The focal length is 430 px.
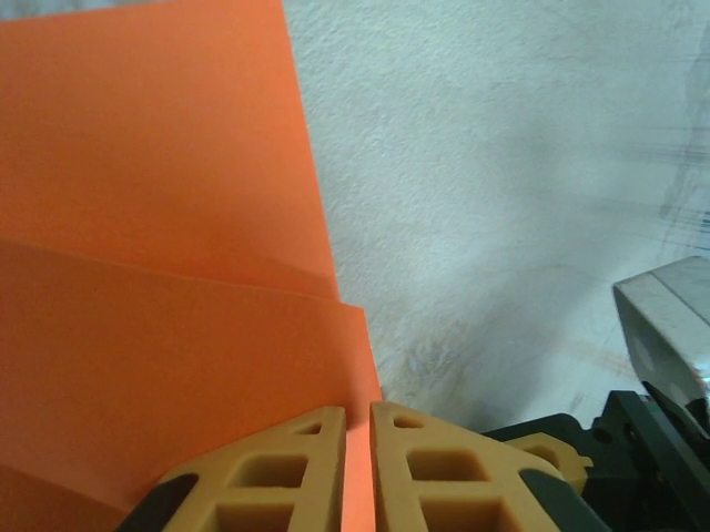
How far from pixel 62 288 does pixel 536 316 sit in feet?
0.59

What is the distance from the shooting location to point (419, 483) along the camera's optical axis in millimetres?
60

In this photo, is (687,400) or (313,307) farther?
(687,400)

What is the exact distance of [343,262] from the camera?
0.316 ft

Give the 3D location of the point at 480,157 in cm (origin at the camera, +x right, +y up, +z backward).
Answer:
(3.8, 3.0, -12.4)

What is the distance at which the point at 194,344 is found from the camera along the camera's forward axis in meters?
0.06

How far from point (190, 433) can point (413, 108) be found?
0.08m

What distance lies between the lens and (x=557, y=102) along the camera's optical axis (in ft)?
0.49

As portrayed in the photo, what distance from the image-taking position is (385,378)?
0.12 metres

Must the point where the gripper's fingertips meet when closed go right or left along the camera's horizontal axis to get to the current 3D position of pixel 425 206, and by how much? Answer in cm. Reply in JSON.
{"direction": "right", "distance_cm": 1.9}

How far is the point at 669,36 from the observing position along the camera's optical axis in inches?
8.56

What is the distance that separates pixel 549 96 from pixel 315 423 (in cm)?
13.0

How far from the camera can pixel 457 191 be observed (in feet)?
0.40

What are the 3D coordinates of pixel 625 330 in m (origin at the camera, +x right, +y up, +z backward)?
(0.082, -0.020, -0.128)

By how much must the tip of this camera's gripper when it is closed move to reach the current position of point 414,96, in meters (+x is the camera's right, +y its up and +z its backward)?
(0.014, 0.072, -0.005)

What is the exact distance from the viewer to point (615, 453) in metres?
0.14

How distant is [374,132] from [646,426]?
0.438 feet

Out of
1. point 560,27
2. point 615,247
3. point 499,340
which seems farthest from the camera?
point 615,247

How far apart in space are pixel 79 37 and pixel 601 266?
25.9 centimetres

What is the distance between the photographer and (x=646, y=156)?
0.25 meters

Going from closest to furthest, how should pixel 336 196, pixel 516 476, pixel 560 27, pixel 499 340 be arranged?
pixel 516 476
pixel 336 196
pixel 560 27
pixel 499 340

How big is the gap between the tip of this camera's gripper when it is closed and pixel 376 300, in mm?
29

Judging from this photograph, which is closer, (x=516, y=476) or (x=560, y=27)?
(x=516, y=476)

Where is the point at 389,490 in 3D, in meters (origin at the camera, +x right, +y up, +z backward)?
(0.006, -0.032, -0.060)

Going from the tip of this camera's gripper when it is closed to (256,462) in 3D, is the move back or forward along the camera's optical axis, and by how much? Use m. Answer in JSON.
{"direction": "back", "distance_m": 0.022}

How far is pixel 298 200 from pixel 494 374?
131 millimetres
